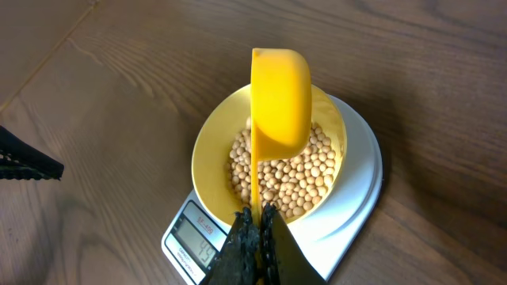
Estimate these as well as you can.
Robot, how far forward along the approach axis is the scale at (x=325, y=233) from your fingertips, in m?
Approximately 0.073 meters
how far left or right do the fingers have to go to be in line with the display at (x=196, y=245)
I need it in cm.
5.4 centimeters left
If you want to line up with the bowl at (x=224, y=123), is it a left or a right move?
Left
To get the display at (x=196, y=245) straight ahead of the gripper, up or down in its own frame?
Down
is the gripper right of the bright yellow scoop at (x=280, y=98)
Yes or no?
No
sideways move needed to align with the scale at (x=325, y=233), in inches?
2.2 inches right
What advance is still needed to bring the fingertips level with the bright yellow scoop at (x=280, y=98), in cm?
Approximately 3.8 centimeters
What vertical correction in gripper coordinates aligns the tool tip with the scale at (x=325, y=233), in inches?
2.8 inches down
